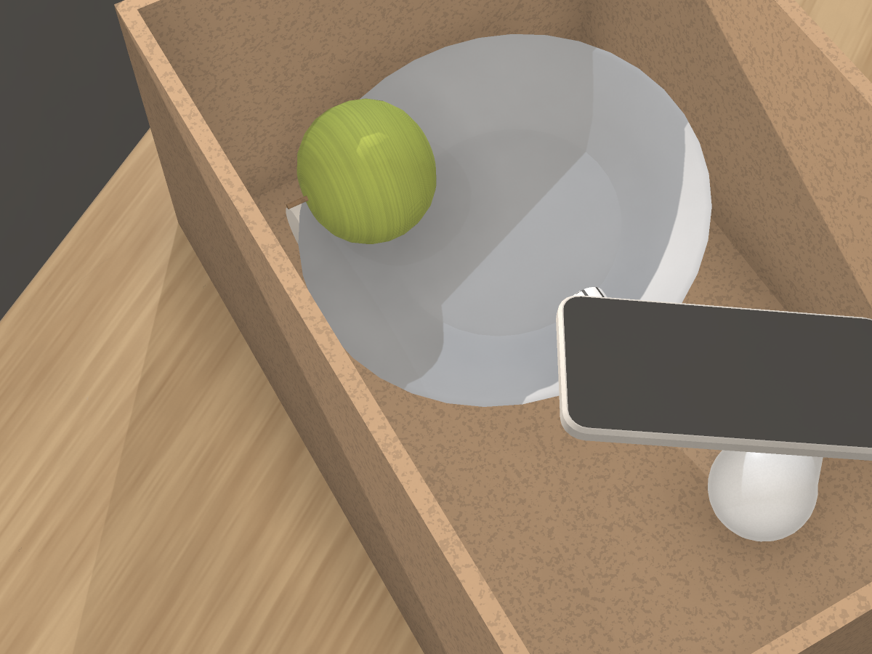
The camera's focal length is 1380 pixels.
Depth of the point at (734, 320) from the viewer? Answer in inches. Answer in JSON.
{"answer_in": 23.0}
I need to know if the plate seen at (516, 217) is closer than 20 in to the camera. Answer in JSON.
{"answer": false}
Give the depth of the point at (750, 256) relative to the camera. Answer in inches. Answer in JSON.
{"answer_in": 28.7}
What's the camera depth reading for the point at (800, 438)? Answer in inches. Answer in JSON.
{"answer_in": 21.7}
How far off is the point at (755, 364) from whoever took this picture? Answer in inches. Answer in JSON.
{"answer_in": 22.5}
